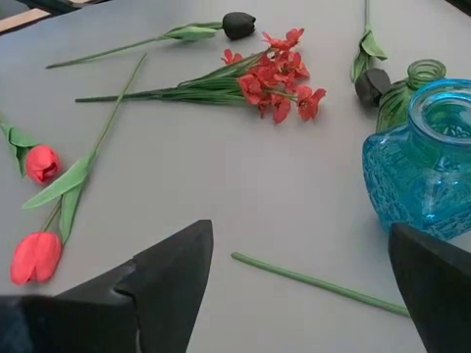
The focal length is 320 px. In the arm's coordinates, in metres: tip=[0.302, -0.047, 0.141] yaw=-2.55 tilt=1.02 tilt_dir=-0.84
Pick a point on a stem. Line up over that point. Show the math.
Stem: at (352, 294)
Spot straight below the gripper: (337, 327)
Gap right in the image ≈ 0.014 m
Gap up in the image ≈ 0.022 m
Image right, in the arm's axes = (cos(yaw), sin(yaw)) = (cos(-2.55), sin(-2.55)) = (-0.830, -0.558)
Image up, in the arm's axes = (-sin(yaw), cos(yaw)) = (0.558, -0.830)
Move = gap right * image right + gap up * image up = 0.014 * (-0.830, -0.558) + 0.022 * (0.558, -0.830) = (0.001, -0.026) m
Goal = tip + move = (0.302, -0.047) + (0.001, -0.026) = (0.303, -0.073) m
Length of the move = sqrt(0.001^2 + (-0.026)^2) = 0.026 m
Already lined up (within 0.02 m)? 0.026 >= 0.02, so no
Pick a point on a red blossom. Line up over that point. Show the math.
Red blossom: at (308, 99)
Spot straight below the gripper: (337, 327)
Gap right in the image ≈ -0.002 m
Gap up in the image ≈ 0.210 m
Image right, in the arm's axes = (cos(yaw), sin(yaw)) = (cos(-2.55), sin(-2.55)) = (-0.830, -0.558)
Image up, in the arm's axes = (-sin(yaw), cos(yaw)) = (0.558, -0.830)
Move = gap right * image right + gap up * image up = -0.002 * (-0.830, -0.558) + 0.210 * (0.558, -0.830) = (0.119, -0.173) m
Goal = tip + move = (0.302, -0.047) + (0.119, -0.173) = (0.421, -0.220) m
Length of the move = sqrt(0.119^2 + (-0.173)^2) = 0.210 m
Already lined up (within 0.02 m)? 0.210 >= 0.02, so no
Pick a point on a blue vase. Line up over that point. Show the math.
Blue vase: at (444, 177)
Spot straight below the gripper: (337, 327)
Gap right in the image ≈ 0.068 m
Gap up in the image ≈ 0.048 m
Image right, in the arm's axes = (cos(yaw), sin(yaw)) = (cos(-2.55), sin(-2.55)) = (-0.830, -0.558)
Image up, in the arm's axes = (-sin(yaw), cos(yaw)) = (0.558, -0.830)
Move = gap right * image right + gap up * image up = 0.068 * (-0.830, -0.558) + 0.048 * (0.558, -0.830) = (-0.030, -0.078) m
Goal = tip + move = (0.302, -0.047) + (-0.030, -0.078) = (0.272, -0.125) m
Length of the move = sqrt((-0.030)^2 + (-0.078)^2) = 0.084 m
Already lined up (within 0.02 m)? 0.084 >= 0.02, so no
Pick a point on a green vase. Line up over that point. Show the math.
Green vase: at (426, 70)
Spot straight below the gripper: (337, 327)
Gap right in the image ≈ 0.092 m
Gap up in the image ≈ 0.159 m
Image right, in the arm's axes = (cos(yaw), sin(yaw)) = (cos(-2.55), sin(-2.55)) = (-0.830, -0.558)
Image up, in the arm's axes = (-sin(yaw), cos(yaw)) = (0.558, -0.830)
Move = gap right * image right + gap up * image up = 0.092 * (-0.830, -0.558) + 0.159 * (0.558, -0.830) = (0.012, -0.183) m
Goal = tip + move = (0.302, -0.047) + (0.012, -0.183) = (0.314, -0.230) m
Length of the move = sqrt(0.012^2 + (-0.183)^2) = 0.183 m
Already lined up (within 0.02 m)? 0.183 >= 0.02, so no
